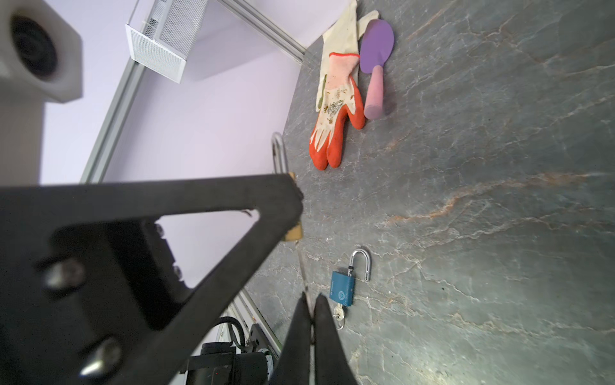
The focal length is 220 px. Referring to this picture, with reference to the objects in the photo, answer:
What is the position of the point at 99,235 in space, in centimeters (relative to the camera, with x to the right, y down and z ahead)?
(-6.2, 1.4, 6.3)

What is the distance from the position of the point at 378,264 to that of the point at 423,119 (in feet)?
0.600

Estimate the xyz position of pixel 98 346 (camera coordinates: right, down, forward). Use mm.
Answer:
(-52, 37, 53)

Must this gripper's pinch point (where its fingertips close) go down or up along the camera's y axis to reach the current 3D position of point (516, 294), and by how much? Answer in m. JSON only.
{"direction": "down", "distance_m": 0.029}

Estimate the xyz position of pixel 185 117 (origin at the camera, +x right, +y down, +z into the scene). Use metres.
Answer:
(-0.337, -0.171, 0.578)

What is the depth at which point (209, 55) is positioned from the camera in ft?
2.005

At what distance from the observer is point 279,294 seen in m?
0.440

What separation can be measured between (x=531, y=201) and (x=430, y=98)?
0.515 feet

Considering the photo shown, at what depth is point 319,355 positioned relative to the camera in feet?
0.208

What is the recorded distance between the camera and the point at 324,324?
0.242 feet

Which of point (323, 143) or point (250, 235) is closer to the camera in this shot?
point (250, 235)

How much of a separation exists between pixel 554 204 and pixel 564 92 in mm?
88

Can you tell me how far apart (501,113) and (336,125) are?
236 mm

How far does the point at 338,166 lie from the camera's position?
391mm

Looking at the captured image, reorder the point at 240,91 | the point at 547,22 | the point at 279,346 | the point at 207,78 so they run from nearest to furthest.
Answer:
the point at 547,22 → the point at 279,346 → the point at 207,78 → the point at 240,91

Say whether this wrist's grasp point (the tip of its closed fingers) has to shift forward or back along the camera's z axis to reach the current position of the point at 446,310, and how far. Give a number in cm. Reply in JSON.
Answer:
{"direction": "forward", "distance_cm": 10.7}

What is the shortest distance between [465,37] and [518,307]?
0.274 m

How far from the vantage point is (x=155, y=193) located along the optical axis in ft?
0.204

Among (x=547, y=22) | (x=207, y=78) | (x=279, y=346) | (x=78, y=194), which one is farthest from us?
(x=207, y=78)

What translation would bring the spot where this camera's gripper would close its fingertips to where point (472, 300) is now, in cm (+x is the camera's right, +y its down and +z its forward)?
(14.2, 4.3, 9.4)

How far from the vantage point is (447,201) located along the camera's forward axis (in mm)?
227

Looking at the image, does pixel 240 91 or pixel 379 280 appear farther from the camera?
pixel 240 91

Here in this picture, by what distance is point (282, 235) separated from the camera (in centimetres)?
7.5

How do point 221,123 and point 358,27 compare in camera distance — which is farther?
point 221,123

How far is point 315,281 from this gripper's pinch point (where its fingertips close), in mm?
284

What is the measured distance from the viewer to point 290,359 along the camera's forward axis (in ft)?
0.200

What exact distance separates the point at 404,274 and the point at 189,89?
2.123ft
